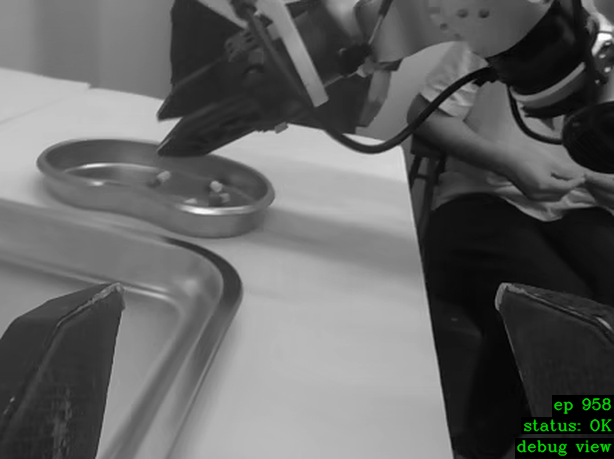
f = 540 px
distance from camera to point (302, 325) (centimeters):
29.4
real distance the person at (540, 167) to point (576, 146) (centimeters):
65.9
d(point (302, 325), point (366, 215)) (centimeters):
17.7
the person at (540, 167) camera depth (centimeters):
97.8
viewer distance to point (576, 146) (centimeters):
36.3
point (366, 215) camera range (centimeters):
45.2
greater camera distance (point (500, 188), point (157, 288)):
point (500, 188)
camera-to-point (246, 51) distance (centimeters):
31.7
